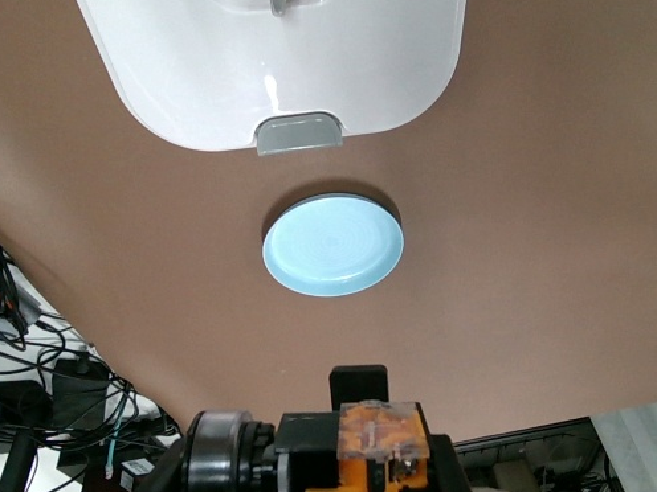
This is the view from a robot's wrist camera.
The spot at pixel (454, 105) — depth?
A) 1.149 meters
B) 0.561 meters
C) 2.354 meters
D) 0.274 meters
B)
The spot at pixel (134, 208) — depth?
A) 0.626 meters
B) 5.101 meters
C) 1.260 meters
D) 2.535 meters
A)
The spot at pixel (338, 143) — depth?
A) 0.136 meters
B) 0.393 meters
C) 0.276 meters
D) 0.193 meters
B)
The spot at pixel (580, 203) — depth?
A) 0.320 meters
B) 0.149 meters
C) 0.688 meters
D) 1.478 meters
C)
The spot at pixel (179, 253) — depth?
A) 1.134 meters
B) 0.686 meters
B)
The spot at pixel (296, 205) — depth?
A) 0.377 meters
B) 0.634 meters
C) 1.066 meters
B)
